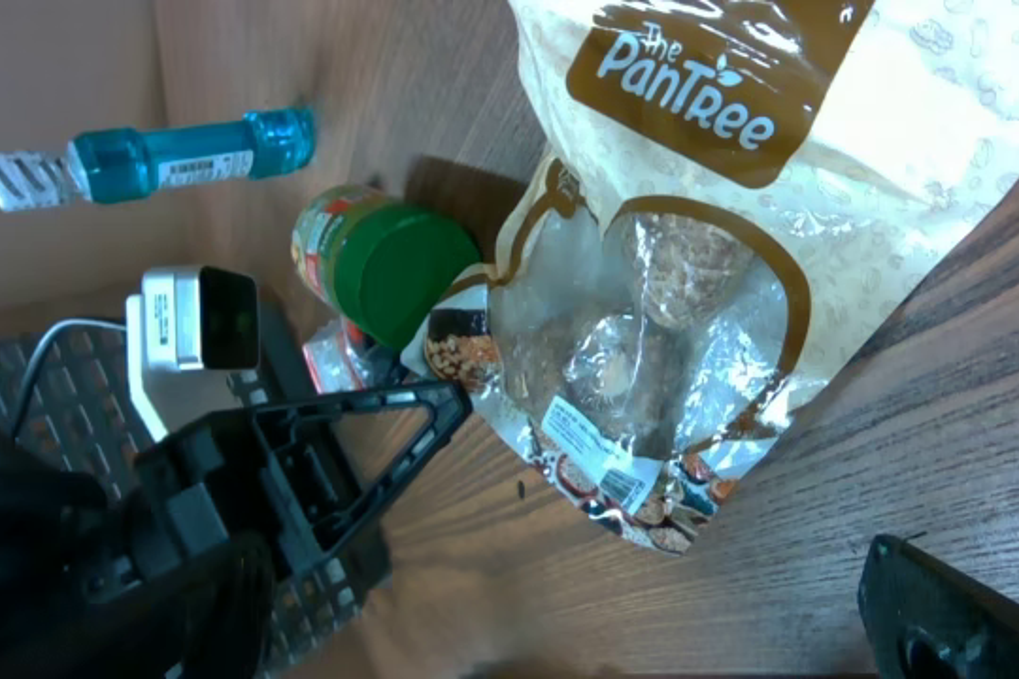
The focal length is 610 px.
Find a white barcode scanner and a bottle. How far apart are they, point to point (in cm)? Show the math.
White barcode scanner: pixel (193, 310), depth ≈ 23.4 cm
Bottle: pixel (123, 163), depth ≈ 35.6 cm
Difference across the image ≈ 14.9 cm
Depth difference = 35.6 - 23.4 = 12.2 cm
Distance = √(difference across the image² + depth difference²) = √(14.9² + 12.2²) = 19.3 cm
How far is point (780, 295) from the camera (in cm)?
16.8
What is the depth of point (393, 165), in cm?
33.7
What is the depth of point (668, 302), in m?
0.189
